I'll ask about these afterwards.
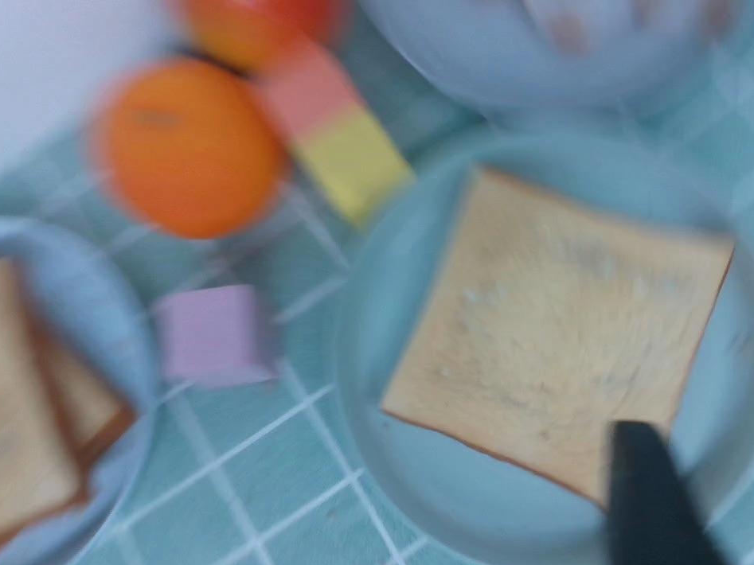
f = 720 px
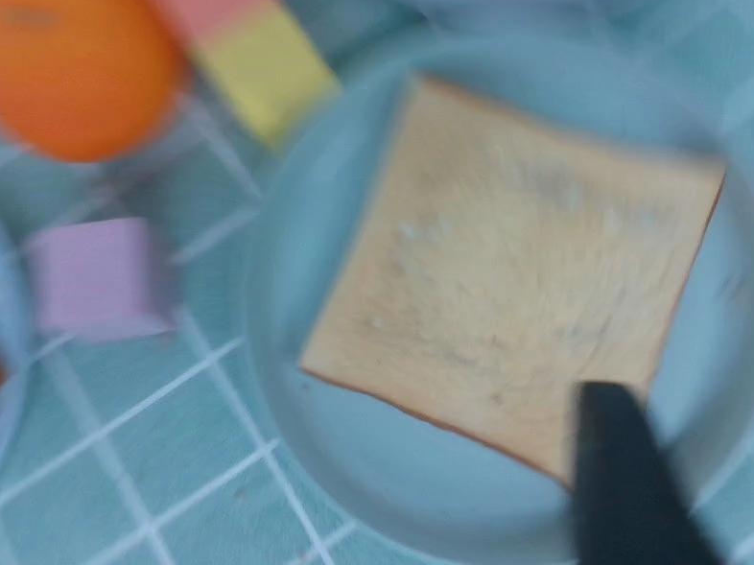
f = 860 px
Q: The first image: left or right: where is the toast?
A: Right
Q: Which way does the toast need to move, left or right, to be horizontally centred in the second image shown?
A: Left
